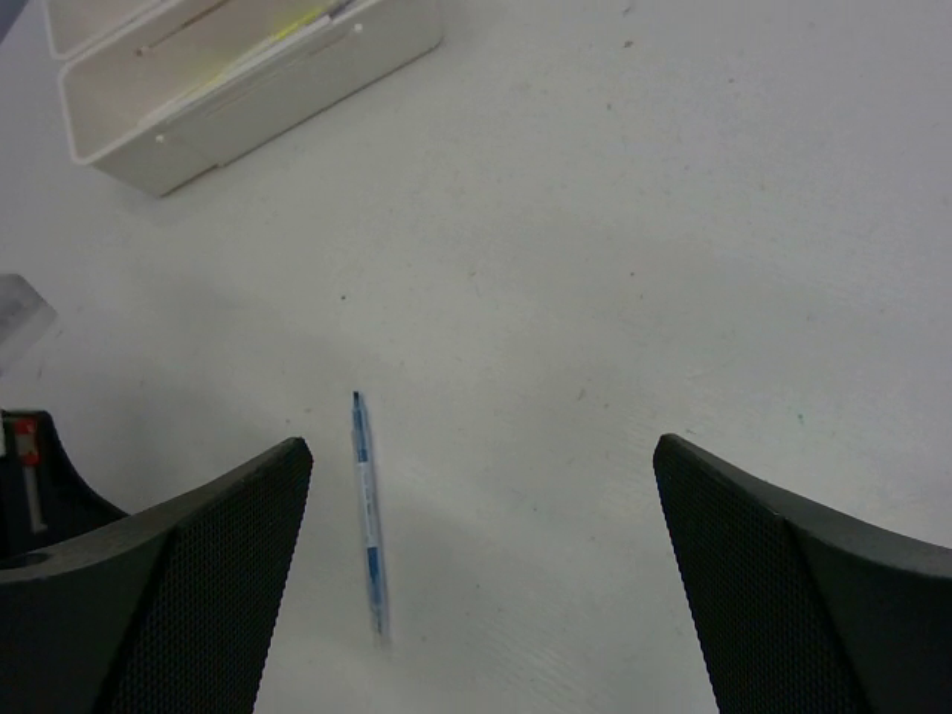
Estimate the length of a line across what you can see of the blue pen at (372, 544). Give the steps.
Physical size ≈ 14.2 cm
Edges: (357, 391), (382, 640)
Size in the image = √((382 - 357)² + (640 - 391)²) = 250 px
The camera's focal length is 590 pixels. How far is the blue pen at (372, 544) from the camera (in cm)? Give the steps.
Depth = focal length · physical size / size in the image = 590 · 14.2 / 250 = 33.5 cm
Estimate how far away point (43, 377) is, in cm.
43.0
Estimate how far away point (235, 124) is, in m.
0.404
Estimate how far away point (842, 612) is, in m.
0.071
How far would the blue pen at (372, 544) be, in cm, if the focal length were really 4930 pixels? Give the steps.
Depth = focal length · physical size / size in the image = 4930 · 14.2 / 250 = 280.0 cm
